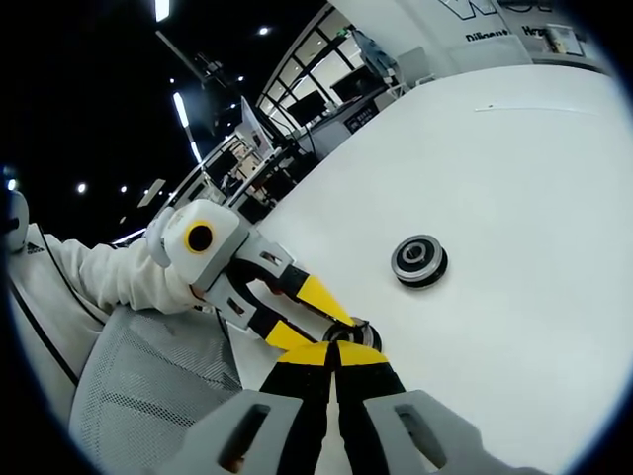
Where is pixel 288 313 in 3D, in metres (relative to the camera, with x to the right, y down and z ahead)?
(-0.043, 0.080, 0.230)

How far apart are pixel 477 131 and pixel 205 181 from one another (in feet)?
18.492

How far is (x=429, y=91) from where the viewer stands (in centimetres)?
55.5

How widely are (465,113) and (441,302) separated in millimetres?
386

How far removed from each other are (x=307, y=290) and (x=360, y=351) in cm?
7.0

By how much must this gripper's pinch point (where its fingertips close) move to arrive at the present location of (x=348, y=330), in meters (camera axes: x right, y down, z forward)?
(0.012, 0.000, 0.015)

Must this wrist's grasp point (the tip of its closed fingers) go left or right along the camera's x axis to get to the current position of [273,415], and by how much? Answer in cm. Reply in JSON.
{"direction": "left", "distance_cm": 1.9}

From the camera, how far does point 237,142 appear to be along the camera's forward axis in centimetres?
431.4

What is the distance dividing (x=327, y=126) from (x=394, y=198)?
1996 millimetres

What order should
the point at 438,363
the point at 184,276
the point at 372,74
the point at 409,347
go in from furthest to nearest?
the point at 372,74 → the point at 184,276 → the point at 409,347 → the point at 438,363

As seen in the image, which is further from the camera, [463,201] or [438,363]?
[463,201]

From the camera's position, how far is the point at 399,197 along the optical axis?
0.247 meters

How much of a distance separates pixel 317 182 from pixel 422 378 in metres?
0.472

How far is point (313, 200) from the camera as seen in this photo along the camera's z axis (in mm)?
432

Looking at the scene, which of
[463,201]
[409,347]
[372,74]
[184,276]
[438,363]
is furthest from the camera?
[372,74]

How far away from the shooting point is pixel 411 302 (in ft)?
0.476

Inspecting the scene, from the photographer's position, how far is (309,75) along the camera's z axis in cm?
300.1

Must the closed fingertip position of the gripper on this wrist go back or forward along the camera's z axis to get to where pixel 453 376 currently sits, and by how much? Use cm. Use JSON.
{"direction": "back", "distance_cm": 3.7}

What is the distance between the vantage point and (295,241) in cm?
34.8

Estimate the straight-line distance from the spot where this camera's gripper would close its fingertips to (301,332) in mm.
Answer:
28

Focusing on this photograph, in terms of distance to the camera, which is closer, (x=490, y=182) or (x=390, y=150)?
(x=490, y=182)

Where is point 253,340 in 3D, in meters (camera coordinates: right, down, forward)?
(-0.091, 0.122, 0.233)

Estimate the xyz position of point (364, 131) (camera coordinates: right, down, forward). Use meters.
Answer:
(0.125, -0.365, 0.604)

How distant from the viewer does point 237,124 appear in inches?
167.27

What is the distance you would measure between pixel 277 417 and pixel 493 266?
0.509ft

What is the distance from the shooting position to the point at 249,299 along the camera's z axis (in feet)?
0.540

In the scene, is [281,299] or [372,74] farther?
[372,74]
